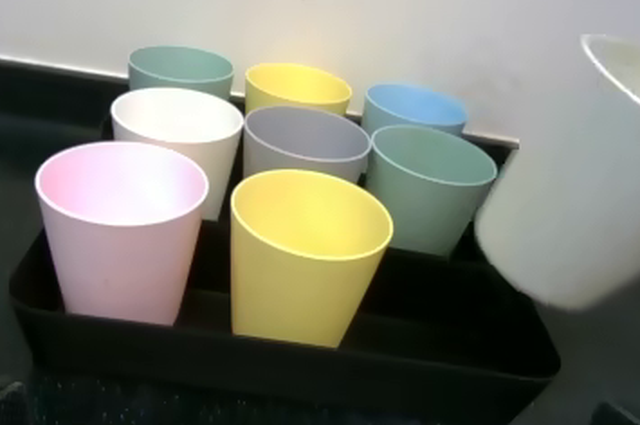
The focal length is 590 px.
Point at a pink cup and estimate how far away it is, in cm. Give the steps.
Pixel: (125, 227)
Opposite edges: (44, 220), (197, 240)
Size in pixels = sqrt((197 - 44)^2 + (240 - 220)^2) = 154 px
Physical size: about 7.0 cm
Distance = focal length * physical size / size in pixels = 590 * 7.0 / 154 = 26.8 cm
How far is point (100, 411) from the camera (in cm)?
27.2
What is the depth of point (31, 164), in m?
0.451
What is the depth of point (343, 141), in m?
0.381
